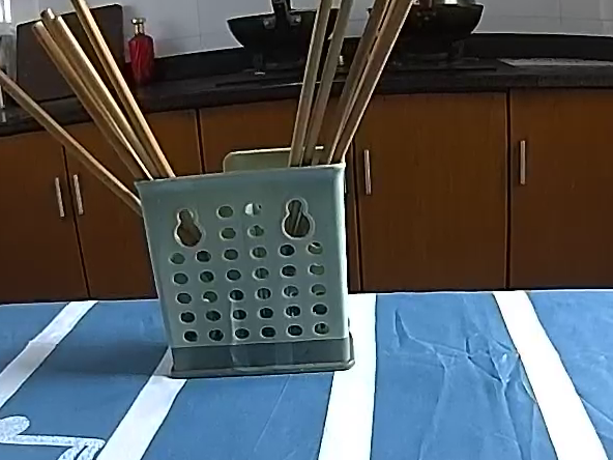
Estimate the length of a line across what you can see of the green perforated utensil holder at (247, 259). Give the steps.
Real size ≈ 12.6 cm
Opposite edges: (152, 267), (345, 258)
Apparent size = √((345 - 152)² + (267 - 258)²) = 193 px
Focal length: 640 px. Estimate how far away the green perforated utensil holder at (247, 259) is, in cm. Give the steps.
Depth = focal length · real size / apparent size = 640 · 12.6 / 193 = 41.8 cm
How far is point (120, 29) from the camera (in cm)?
189.5
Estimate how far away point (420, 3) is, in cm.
151.7
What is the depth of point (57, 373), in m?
0.45
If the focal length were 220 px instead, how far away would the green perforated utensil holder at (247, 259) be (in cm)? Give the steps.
Depth = focal length · real size / apparent size = 220 · 12.6 / 193 = 14.4 cm
